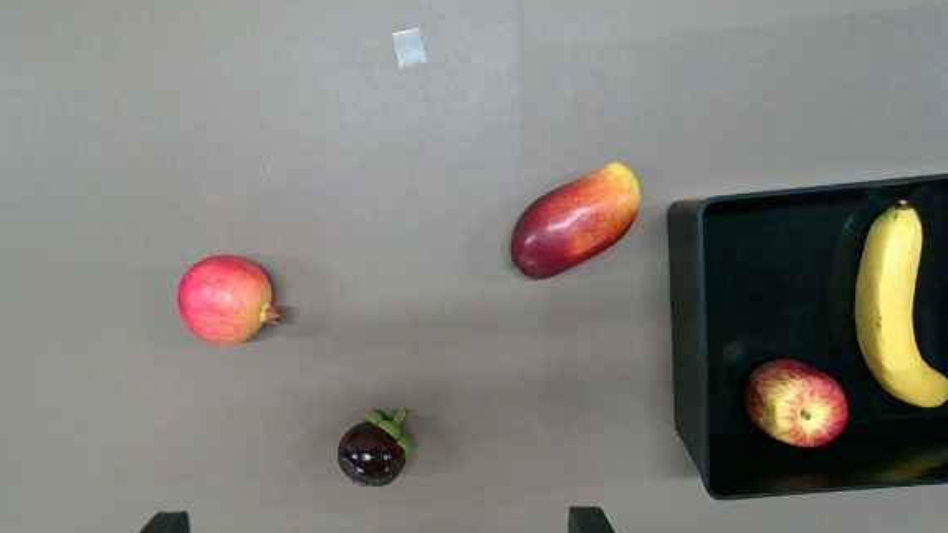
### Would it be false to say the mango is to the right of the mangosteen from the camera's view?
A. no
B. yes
A

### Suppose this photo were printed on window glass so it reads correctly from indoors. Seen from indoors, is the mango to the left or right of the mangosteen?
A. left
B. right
B

